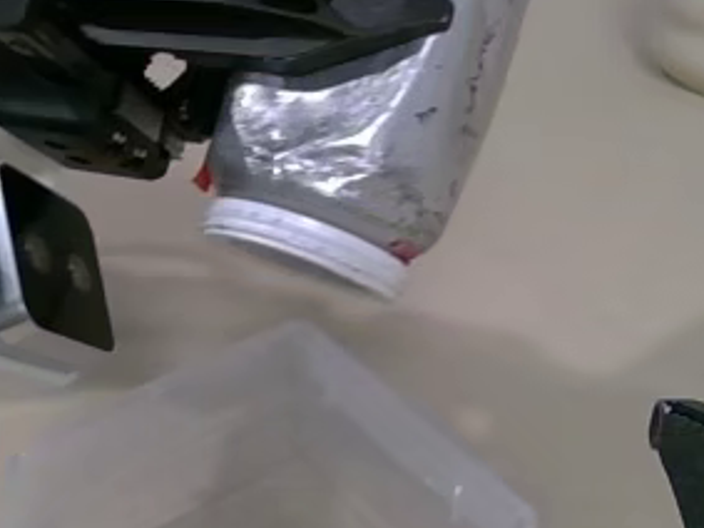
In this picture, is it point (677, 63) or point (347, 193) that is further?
point (677, 63)

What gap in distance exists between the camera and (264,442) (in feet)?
1.031

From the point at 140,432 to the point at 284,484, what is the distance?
0.050 metres

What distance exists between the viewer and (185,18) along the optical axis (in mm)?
201

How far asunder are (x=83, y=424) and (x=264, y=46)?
12.5cm

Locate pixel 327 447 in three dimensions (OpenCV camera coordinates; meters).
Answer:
(-0.009, 0.057, 0.310)

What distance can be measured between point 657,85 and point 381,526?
360mm

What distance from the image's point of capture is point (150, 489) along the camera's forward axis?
0.977 ft

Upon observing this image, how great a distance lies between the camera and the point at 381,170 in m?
0.195

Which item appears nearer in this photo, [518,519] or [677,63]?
[518,519]

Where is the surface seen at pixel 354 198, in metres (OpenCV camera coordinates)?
(0.000, -0.013, 0.195)

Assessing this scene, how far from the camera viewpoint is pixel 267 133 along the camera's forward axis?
199mm

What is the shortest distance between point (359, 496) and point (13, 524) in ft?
0.345

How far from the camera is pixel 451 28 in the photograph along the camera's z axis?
200 mm

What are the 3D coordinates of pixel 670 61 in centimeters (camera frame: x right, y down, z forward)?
(16.8, -10.8, 55.9)

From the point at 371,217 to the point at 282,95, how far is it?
0.101 ft

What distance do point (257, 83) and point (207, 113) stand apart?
1.27 inches

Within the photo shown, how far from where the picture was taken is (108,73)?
0.218 m

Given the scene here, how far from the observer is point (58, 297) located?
21.6cm

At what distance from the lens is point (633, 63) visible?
1.937 ft
